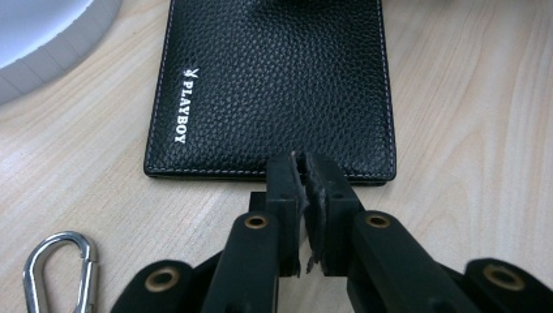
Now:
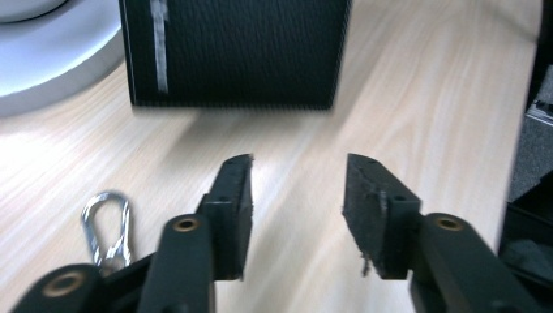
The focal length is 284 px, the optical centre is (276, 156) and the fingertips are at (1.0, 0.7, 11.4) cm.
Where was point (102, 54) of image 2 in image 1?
[67, 35]
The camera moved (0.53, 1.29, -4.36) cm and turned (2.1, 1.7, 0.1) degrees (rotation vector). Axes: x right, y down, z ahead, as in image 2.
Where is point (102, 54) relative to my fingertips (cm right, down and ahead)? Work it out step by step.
Same point in image 1: (67, 35)
Lens distortion: small
With the camera's turn undone = (67, 35) rotated by (-2.1, -1.7, -0.1) degrees = (57, 45)
Shift in x = 57 − 102 = -45 px
Pixels from centre = 57 − 276 = -219 px
Depth = (focal length × move right − pixels from centre × move ahead) / shift = (284 × 0.53 − (-219) × (-4.36)) / (-45) = (150.52 − 954.84) / (-45) = -804.32 / (-45) = 17.9 cm
Right of the camera ≈ -11.1 cm
Down from the camera ≈ -6.5 cm
Offset = (right, down, depth) − fingertips = (-11.1, -6.5, 17.9) − (1.0, 0.7, 11.4) = (-12.1, -7.2, 6.5) cm
Would closing now pinch that exact spot? no
